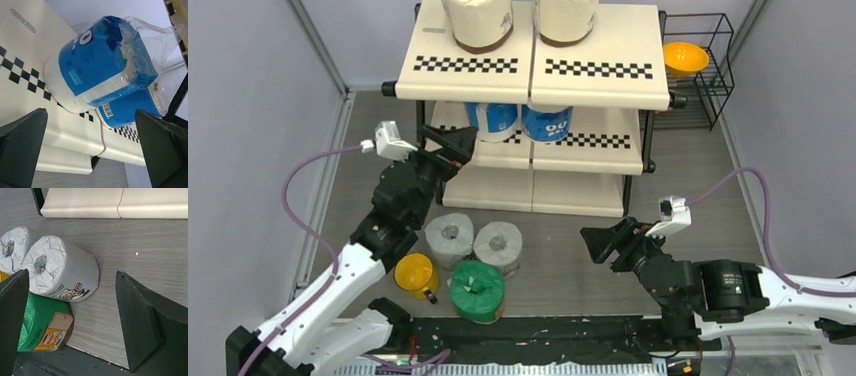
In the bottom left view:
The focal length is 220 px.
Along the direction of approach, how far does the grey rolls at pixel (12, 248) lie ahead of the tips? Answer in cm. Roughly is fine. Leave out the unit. 21
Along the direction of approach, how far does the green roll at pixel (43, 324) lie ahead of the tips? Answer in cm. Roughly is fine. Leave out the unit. 6
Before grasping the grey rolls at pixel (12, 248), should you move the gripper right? No
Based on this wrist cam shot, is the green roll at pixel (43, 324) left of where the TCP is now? Yes
